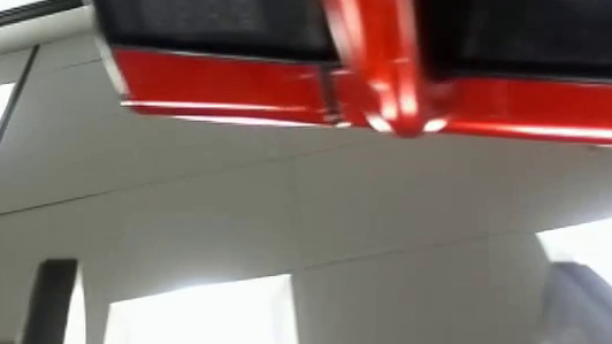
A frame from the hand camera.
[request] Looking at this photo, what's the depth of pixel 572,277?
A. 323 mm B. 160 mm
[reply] B
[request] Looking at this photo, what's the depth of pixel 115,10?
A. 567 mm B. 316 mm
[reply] B
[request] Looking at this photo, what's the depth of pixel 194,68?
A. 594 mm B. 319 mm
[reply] B
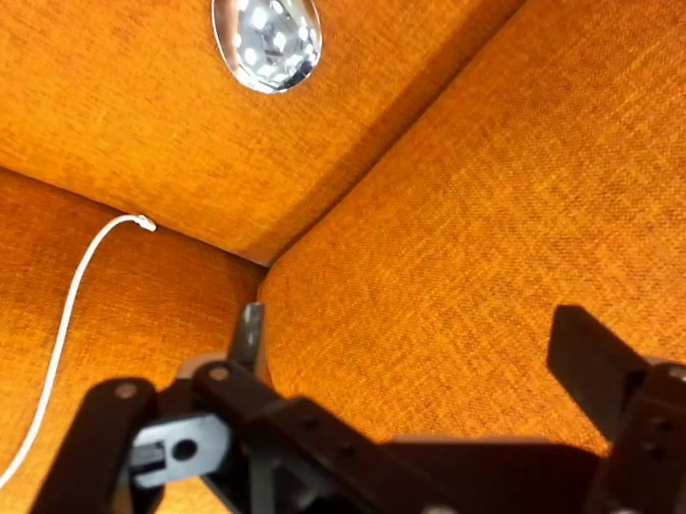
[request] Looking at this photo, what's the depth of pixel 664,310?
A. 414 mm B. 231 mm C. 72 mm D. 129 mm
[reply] B
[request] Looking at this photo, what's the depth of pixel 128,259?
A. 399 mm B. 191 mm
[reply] A
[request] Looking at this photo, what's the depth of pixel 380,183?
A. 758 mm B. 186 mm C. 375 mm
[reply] C
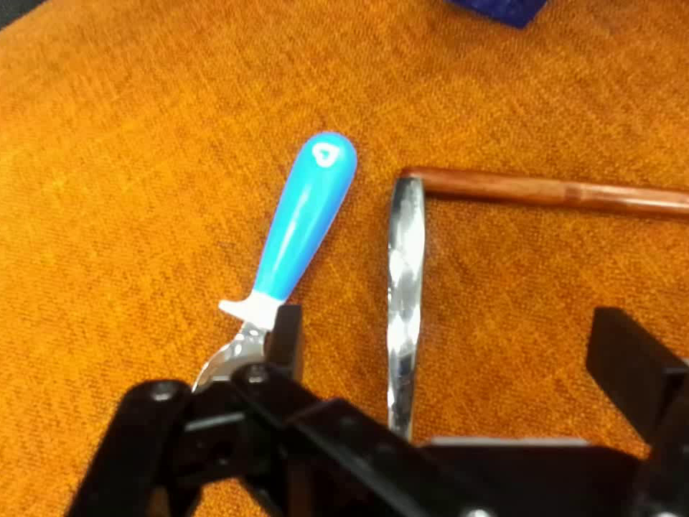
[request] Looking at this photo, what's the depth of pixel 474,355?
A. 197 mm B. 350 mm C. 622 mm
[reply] A
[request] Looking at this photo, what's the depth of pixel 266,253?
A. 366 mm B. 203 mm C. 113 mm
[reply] B
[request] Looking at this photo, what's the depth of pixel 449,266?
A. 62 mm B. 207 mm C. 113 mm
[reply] B
